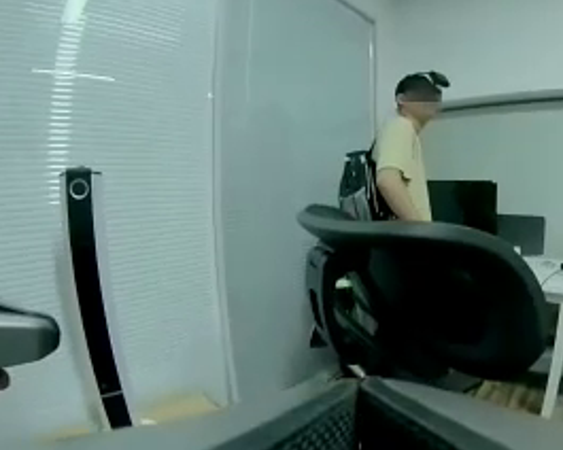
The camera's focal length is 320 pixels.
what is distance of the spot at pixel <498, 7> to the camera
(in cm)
Its depth is about 158.0 cm.
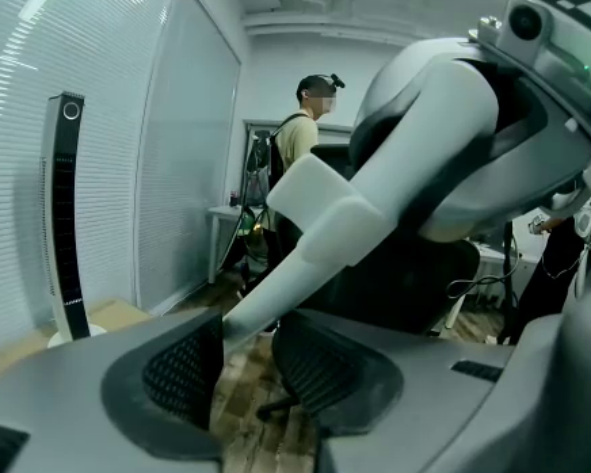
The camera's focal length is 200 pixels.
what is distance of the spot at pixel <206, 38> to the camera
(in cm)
Its depth is about 107.8 cm.
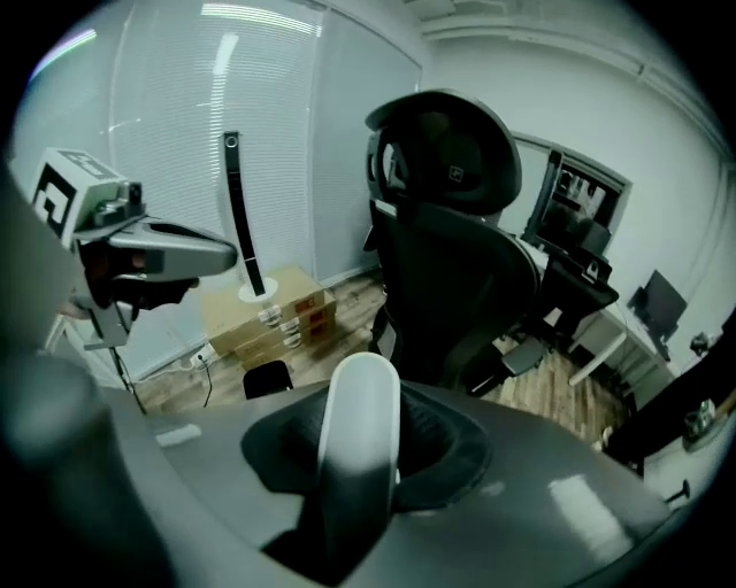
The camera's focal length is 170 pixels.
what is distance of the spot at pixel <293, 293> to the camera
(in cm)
Its depth is about 100.0 cm.
